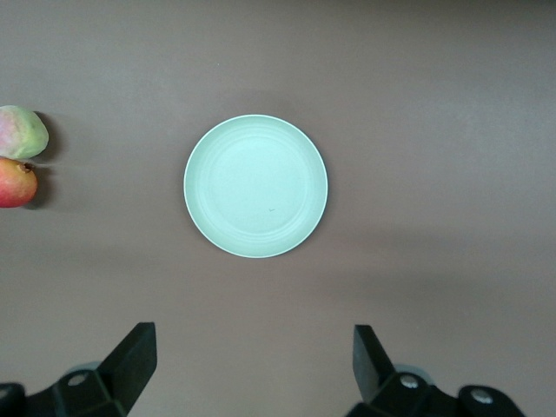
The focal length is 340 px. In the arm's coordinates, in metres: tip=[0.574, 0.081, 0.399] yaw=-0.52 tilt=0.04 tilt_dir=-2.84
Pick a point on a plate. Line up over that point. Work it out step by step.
Plate: pixel (255, 182)
Going straight down, the gripper lands at: (277, 212)
Offset right in the image ≈ -0.035 m
Offset up in the image ≈ 0.048 m
Image right, in the arm's axes = (cos(yaw), sin(yaw)) = (cos(-0.52), sin(-0.52)) = (0.868, -0.497)
Image up, in the arm's axes = (-sin(yaw), cos(yaw)) = (0.497, 0.868)
Move = offset right * image right + offset up * image up = -0.035 * (0.868, -0.497) + 0.048 * (0.497, 0.868) = (-0.007, 0.059) m
Goal = tip + move = (0.574, 0.081) + (-0.007, 0.059) = (0.567, 0.140) m
Distance to move = sqrt((-0.007)^2 + 0.059^2) = 0.059 m
Lined up to begin with (within 0.02 m)? 0.059 >= 0.02, so no
